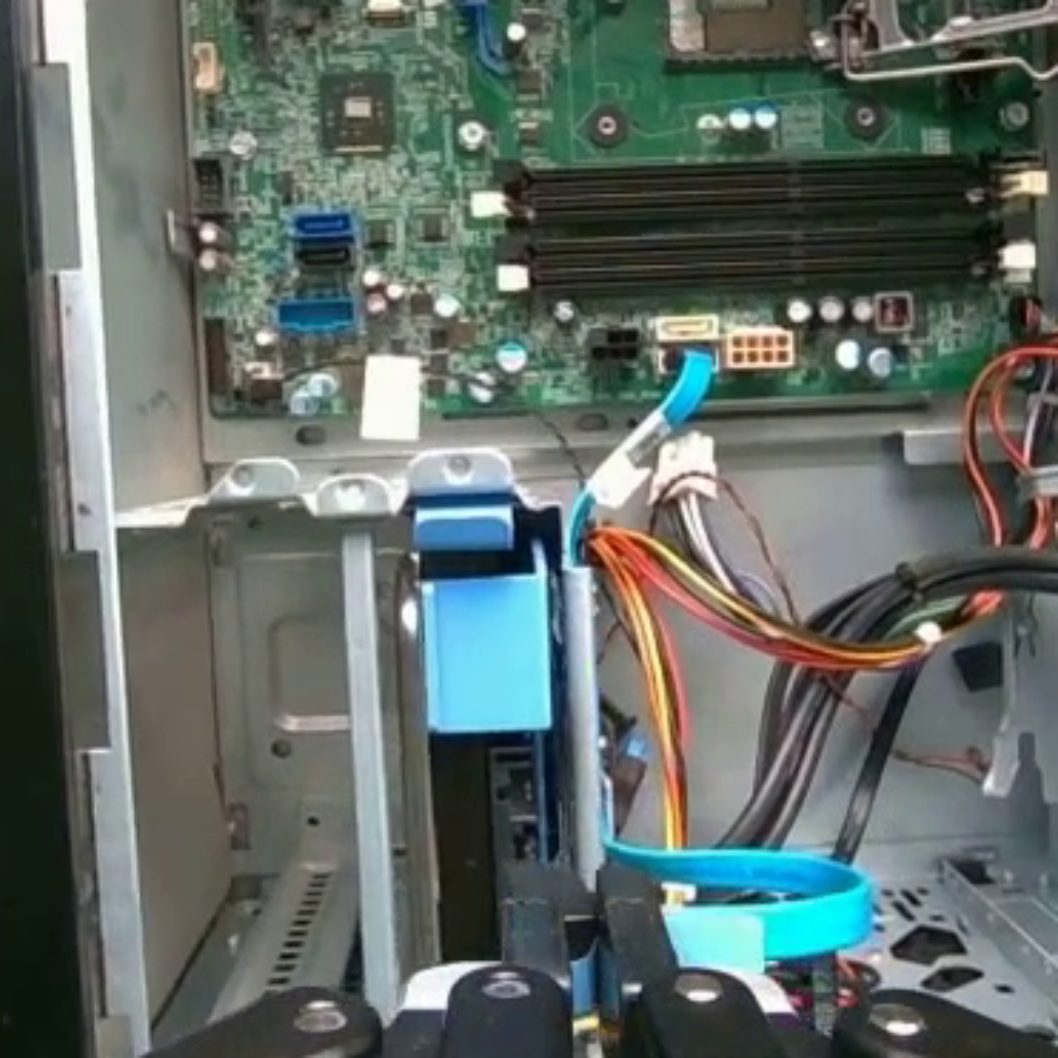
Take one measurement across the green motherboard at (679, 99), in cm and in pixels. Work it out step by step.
Physical span ≈ 24.8 cm
Edges: (191, 107), (1030, 94)
Span in the image = √((1030 - 191)² + (107 - 94)²) = 839 px
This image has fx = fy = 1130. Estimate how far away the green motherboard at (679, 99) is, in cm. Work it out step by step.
Distance = focal length × physical span / span in the image = 1130 × 24.8 / 839 = 33.4 cm
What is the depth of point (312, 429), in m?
0.342
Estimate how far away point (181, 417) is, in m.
0.320
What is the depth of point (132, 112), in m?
0.288
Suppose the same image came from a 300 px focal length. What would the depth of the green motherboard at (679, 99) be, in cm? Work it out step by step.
Distance = focal length × physical span / span in the image = 300 × 24.8 / 839 = 8.9 cm
